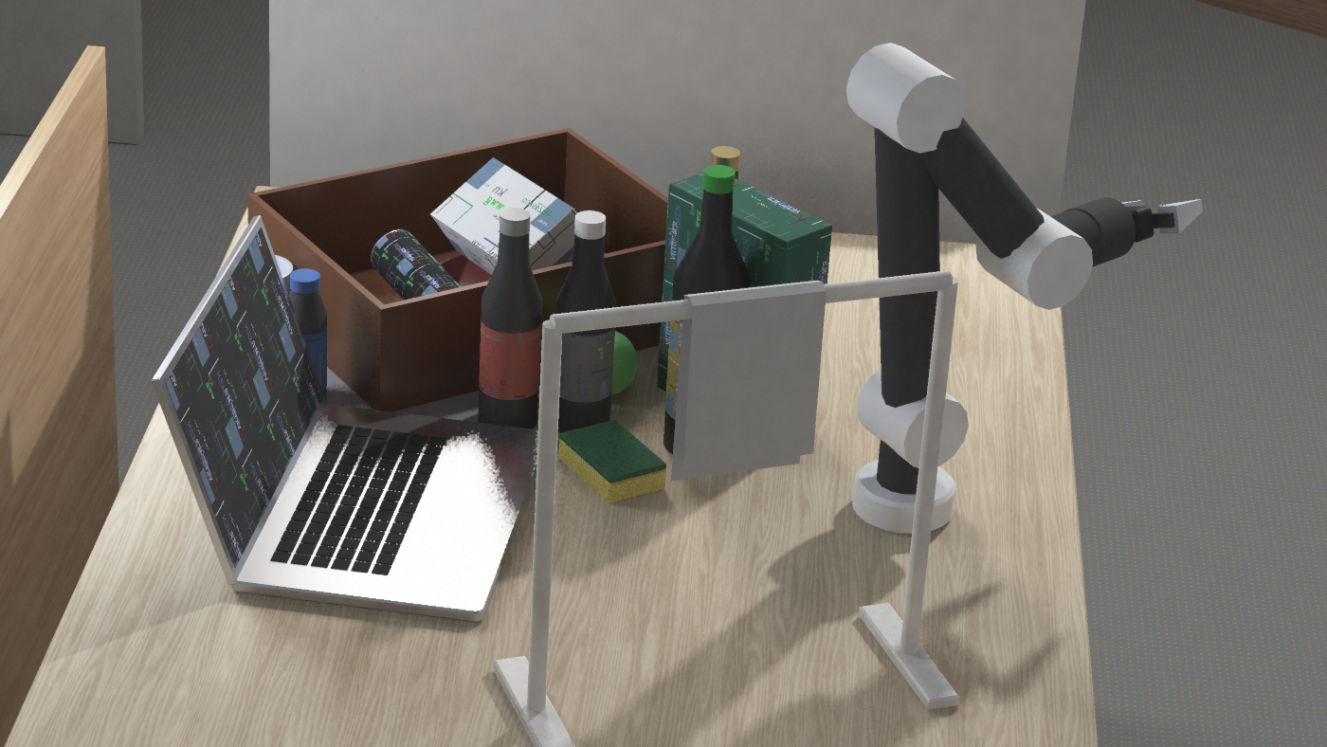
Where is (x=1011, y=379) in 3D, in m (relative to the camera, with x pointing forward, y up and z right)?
(3.332, -0.007, 0.368)

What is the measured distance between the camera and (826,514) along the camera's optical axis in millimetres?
3064

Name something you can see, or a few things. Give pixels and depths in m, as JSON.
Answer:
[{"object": "sponge", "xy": [612, 461], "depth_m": 3.073}, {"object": "laptop", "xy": [331, 466], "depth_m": 3.064}]

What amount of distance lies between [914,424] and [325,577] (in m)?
0.571

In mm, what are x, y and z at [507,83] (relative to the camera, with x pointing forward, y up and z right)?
(3722, 342, -184)

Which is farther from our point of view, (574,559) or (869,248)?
(869,248)

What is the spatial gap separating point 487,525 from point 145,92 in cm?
282.0

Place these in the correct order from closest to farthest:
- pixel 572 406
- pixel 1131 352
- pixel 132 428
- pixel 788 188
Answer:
1. pixel 572 406
2. pixel 788 188
3. pixel 132 428
4. pixel 1131 352

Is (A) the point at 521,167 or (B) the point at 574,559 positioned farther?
(A) the point at 521,167

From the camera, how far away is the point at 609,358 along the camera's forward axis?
314.7 cm

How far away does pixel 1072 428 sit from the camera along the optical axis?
471.3cm

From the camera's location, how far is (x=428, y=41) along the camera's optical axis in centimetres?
370.4

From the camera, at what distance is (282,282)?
311.7 centimetres

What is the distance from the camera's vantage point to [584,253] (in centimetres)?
309.2

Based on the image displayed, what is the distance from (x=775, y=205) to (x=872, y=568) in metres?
0.393

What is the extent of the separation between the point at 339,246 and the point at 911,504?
0.767 meters

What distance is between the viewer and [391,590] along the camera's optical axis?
2.875 metres

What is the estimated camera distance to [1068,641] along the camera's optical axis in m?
2.887
